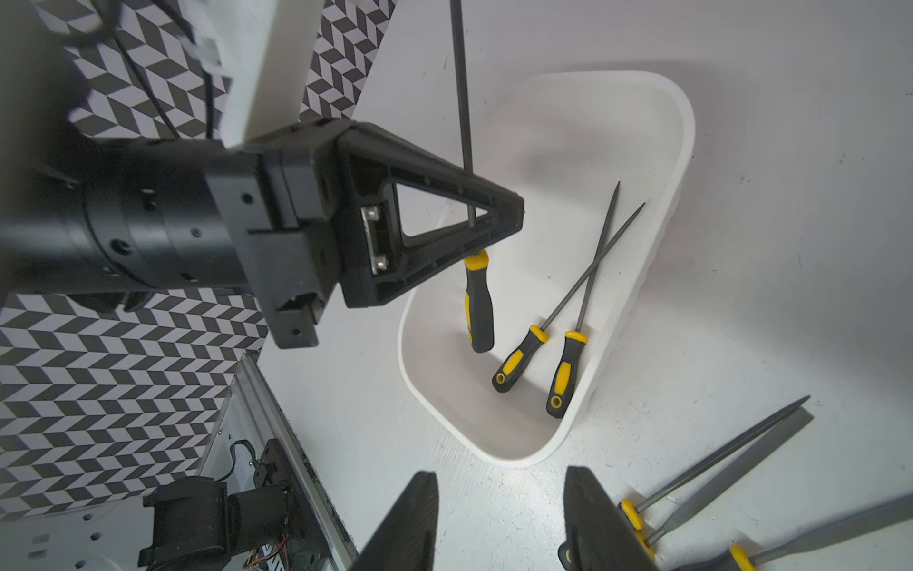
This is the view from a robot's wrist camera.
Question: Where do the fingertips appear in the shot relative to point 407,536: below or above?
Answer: above

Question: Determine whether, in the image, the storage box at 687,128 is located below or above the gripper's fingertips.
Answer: above

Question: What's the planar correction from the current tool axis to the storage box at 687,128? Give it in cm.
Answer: right by 11.3 / up by 8.6

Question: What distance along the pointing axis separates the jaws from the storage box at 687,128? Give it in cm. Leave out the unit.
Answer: 13.4

